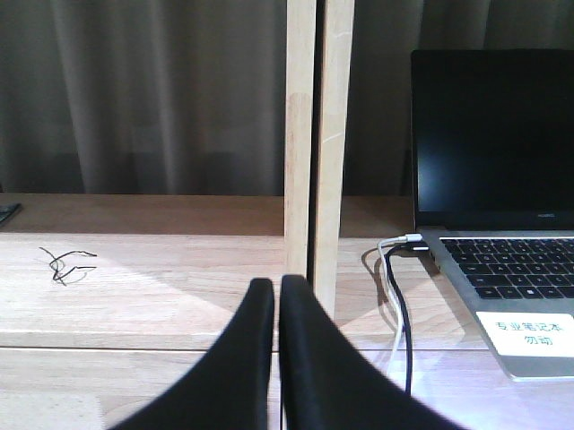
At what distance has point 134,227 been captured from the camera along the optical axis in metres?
0.57

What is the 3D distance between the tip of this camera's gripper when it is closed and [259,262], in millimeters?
371

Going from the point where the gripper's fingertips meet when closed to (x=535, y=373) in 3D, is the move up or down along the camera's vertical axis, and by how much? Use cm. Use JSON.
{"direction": "down", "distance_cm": 10.3}

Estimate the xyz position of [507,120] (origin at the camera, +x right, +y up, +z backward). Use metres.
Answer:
(0.283, 0.094, -0.549)

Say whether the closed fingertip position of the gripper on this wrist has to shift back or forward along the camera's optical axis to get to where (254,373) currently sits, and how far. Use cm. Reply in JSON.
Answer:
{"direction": "back", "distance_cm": 4.7}

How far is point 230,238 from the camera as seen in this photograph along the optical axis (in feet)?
1.77

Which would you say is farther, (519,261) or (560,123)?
(560,123)

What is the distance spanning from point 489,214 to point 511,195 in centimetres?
3.6

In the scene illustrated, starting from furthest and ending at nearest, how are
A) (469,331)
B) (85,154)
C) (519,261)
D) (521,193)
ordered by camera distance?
(85,154)
(521,193)
(519,261)
(469,331)

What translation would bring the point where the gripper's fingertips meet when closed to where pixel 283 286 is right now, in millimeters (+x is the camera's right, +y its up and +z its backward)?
(2, 8, 10)

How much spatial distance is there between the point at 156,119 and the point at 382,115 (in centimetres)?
35.4

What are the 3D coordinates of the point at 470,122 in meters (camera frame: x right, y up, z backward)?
(0.239, 0.092, -0.550)

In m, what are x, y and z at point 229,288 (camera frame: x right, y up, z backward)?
(-0.048, -0.092, -0.445)

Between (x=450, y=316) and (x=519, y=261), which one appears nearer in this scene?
(x=450, y=316)

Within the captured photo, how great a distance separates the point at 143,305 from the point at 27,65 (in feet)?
1.53

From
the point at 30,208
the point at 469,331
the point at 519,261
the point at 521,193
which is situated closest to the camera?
the point at 469,331

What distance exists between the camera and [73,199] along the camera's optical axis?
65.1 cm

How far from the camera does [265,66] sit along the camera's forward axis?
67.1 cm

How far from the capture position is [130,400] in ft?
1.37

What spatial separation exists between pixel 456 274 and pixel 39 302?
16.06 inches

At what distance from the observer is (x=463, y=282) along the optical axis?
43.9cm

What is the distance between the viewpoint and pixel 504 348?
14.15 inches

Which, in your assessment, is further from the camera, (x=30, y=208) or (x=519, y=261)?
(x=30, y=208)

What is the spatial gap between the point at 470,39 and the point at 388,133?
0.17 metres

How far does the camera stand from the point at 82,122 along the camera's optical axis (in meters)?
0.69

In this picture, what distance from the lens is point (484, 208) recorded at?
54.5cm

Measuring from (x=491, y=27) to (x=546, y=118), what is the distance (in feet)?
0.61
